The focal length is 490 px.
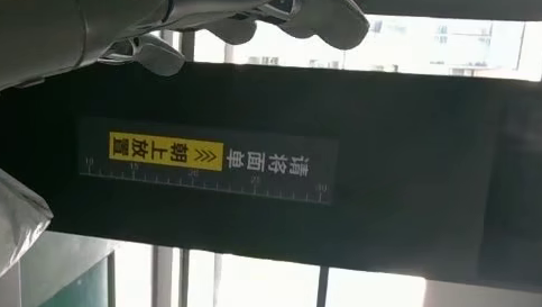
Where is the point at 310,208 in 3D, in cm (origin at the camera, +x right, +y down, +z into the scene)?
(2.8, 4.0, 35.5)

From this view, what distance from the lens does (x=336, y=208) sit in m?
0.353

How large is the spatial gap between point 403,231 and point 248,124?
0.443 ft

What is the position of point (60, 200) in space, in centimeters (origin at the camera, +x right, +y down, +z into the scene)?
(-17.3, 3.9, 38.5)

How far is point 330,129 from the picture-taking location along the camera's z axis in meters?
0.346

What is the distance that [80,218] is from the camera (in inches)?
15.23

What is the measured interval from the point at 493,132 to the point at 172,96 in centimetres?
22.8

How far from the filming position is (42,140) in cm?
38.0

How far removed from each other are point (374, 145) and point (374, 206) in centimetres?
4.4

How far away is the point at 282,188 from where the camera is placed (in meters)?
0.356

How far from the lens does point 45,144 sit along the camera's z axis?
0.380 meters

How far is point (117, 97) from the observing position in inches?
14.38

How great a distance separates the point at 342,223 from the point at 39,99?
25.4 cm

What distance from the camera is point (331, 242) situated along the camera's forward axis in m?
0.358

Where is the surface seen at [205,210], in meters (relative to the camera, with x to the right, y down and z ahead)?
(-0.050, 0.044, 0.368)

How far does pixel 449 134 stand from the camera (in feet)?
1.114

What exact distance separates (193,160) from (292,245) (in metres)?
0.098

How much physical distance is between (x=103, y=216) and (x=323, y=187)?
17.8cm
